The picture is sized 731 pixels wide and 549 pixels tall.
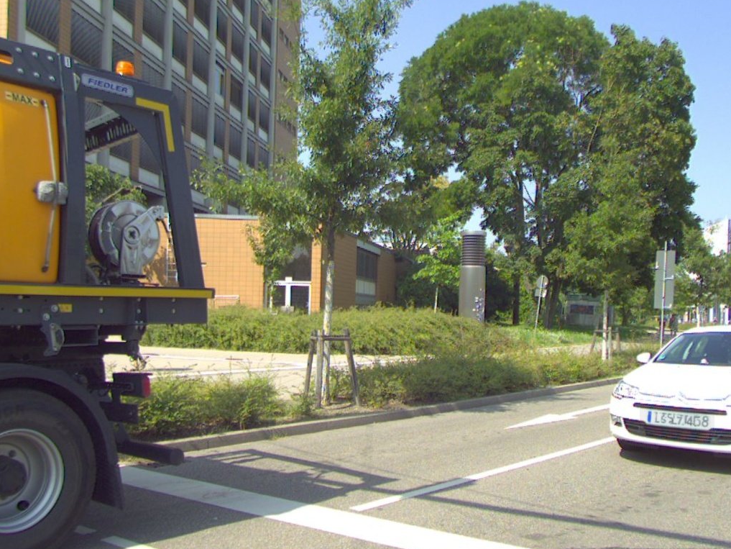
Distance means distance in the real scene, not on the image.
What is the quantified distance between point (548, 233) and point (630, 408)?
4174 centimetres

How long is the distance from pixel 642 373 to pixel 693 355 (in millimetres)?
2069

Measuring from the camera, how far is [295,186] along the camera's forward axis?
10654 millimetres

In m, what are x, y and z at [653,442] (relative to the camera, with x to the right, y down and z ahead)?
(3.11, 1.76, 7.91)

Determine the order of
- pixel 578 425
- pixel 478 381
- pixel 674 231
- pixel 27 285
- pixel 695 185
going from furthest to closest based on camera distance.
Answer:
pixel 674 231, pixel 695 185, pixel 478 381, pixel 578 425, pixel 27 285

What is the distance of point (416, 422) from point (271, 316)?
13.9 meters

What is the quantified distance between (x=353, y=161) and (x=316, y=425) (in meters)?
3.61

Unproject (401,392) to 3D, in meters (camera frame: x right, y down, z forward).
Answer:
(0.59, 1.89, 11.82)

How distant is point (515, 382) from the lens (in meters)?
14.4

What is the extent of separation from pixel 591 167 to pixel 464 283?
13.8 m

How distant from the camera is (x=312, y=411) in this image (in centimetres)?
1008

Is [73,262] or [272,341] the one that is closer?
[73,262]

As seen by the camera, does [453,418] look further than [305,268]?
No

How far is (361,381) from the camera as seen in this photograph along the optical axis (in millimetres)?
12362

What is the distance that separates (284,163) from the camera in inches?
390

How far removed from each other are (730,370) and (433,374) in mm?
5273

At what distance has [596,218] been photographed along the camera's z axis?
19.9 metres

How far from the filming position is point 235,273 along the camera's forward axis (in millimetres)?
30695

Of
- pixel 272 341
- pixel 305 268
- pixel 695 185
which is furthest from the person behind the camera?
pixel 695 185

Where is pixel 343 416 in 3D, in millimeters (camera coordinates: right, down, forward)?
(-318, 1911, 9919)

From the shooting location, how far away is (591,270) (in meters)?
19.7

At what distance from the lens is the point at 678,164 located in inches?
1557

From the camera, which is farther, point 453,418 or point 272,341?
point 272,341
